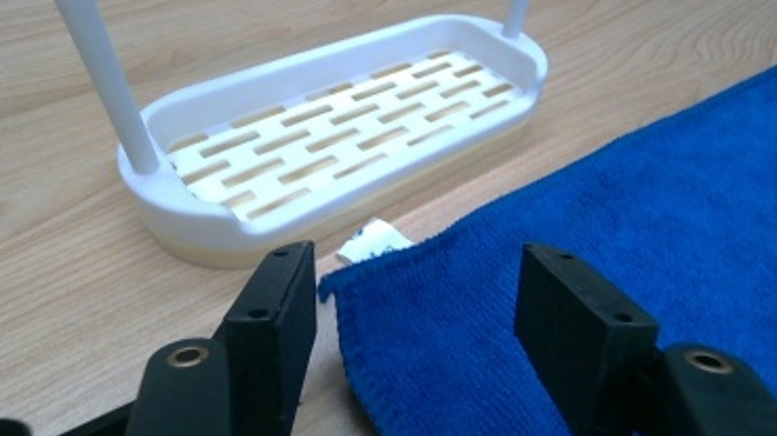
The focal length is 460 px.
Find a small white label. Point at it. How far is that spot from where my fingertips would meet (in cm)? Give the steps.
Where the fingertips would meet: at (412, 283), depth ≈ 11.4 cm
Small white label: at (369, 241), depth ≈ 15.2 cm
Forward = object depth - fingertip depth = 15.2 - 11.4 = 3.8 cm
Right of the fingertips ≈ -1.1 cm
Down from the fingertips ≈ -1.1 cm
Distance = √(forward² + right² + down²) = √(3.8² + (-1.1)² + (-1.1)²) = 4.1 cm
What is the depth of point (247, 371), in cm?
7.1
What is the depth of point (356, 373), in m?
0.111
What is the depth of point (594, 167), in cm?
17.7
